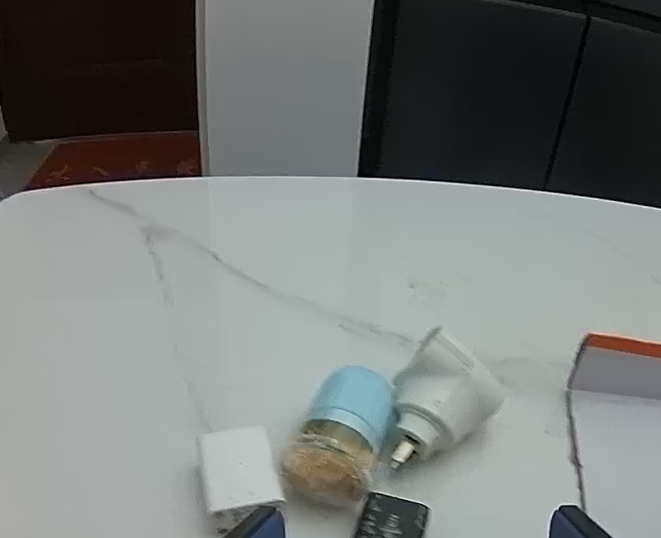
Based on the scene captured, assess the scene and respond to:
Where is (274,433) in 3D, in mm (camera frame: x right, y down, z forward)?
(-35, 98, 365)

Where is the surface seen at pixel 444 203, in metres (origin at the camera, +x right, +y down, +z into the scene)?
(0.107, -0.064, 0.590)

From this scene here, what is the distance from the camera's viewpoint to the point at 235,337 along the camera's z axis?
0.432m

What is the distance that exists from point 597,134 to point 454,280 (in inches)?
42.36

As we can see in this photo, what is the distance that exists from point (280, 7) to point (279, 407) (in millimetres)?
1040

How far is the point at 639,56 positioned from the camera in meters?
1.241

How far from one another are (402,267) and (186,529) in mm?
276

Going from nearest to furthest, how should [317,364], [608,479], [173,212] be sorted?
[608,479], [317,364], [173,212]

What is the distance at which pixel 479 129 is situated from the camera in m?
1.389

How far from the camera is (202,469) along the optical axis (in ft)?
1.032

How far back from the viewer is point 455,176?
1.474 meters

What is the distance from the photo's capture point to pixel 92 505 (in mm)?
319

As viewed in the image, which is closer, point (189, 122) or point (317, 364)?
point (317, 364)

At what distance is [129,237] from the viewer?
0.531 metres

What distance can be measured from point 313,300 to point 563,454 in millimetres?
213

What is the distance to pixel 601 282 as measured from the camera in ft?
1.653

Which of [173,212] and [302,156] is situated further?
[302,156]
